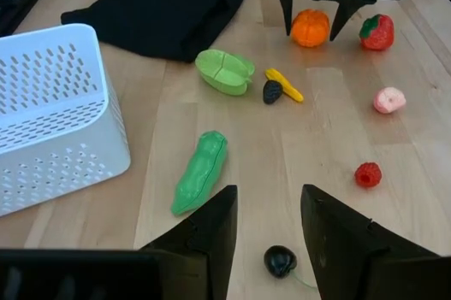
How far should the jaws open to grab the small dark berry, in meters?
0.023 metres
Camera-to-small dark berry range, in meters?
0.208 metres
